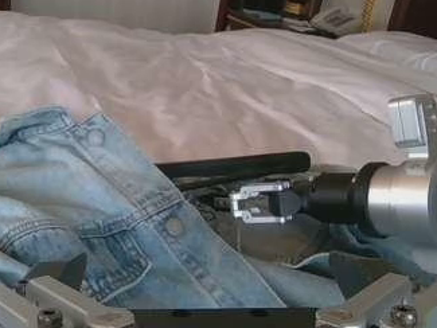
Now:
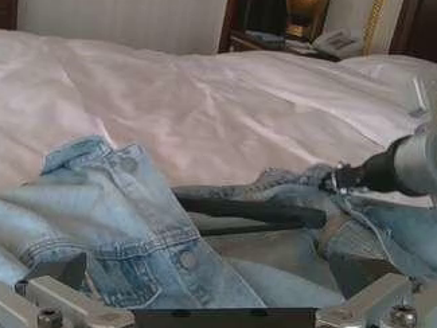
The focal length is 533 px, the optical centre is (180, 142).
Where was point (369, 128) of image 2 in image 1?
[368, 104]
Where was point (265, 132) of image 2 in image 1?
[263, 109]
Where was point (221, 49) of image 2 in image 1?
[218, 27]
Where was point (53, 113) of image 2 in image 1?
[46, 92]
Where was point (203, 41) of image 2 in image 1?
[200, 19]
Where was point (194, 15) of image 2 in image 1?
out of view
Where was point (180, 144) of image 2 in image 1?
[176, 122]
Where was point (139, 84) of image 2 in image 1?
[134, 62]
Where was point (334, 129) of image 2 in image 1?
[332, 106]
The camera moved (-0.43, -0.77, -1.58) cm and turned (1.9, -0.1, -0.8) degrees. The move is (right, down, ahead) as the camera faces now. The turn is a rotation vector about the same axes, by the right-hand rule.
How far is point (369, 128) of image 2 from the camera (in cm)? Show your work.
Same point in image 1: (368, 104)
Lens distortion: small
Corrected for the turn = (368, 104) rotated by (-1.9, 0.1, 0.8) degrees = (369, 124)
Disparity in y = 124 - 128 = -4 px, too small to triangulate
Depth ≈ 112.4 cm
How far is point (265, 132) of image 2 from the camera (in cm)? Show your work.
Same point in image 1: (263, 109)
Lens distortion: small
Corrected for the turn = (263, 109) rotated by (-1.9, 0.1, 0.8) degrees = (264, 128)
Disparity in y = 128 - 132 = -4 px, too small to triangulate
Depth ≈ 108.4 cm
